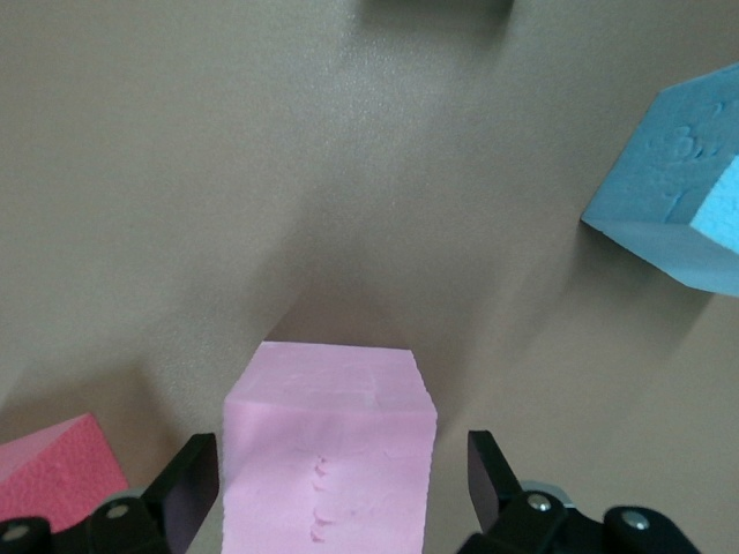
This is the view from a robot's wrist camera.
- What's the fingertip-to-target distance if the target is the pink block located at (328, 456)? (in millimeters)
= 34
